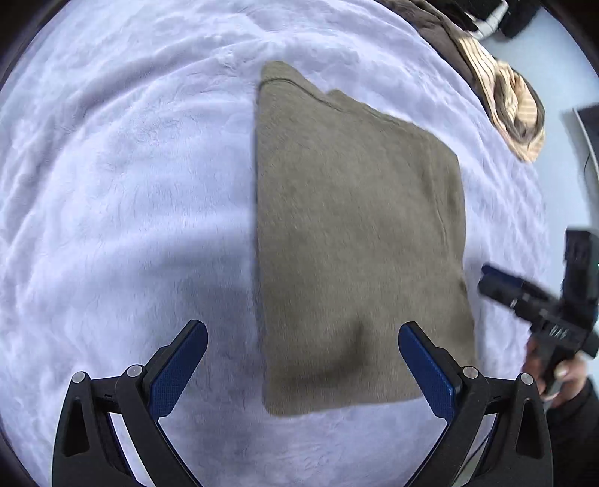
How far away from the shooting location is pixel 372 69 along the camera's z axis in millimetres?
222

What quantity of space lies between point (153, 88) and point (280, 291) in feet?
0.812

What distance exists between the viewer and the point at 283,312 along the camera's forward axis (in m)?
0.168

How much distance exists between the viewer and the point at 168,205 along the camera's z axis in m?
0.167

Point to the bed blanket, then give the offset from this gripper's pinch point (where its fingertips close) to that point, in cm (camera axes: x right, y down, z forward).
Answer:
[124,180], offset (-16.1, -10.3, 2.6)

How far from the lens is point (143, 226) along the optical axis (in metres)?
0.161

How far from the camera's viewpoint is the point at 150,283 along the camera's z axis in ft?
0.522

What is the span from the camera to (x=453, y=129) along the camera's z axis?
0.895ft

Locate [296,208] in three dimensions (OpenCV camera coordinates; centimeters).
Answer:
(-0.4, -3.6, 17.5)

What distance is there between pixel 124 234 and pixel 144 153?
3.01 inches

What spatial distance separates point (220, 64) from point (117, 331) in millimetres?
283

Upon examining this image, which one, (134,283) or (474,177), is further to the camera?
(474,177)

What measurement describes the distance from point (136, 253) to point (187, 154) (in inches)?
3.76

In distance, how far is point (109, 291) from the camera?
5.85 inches

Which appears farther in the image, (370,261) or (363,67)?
(363,67)

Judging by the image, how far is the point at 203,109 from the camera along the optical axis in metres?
0.176

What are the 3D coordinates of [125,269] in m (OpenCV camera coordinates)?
(-0.149, 0.011, 0.154)
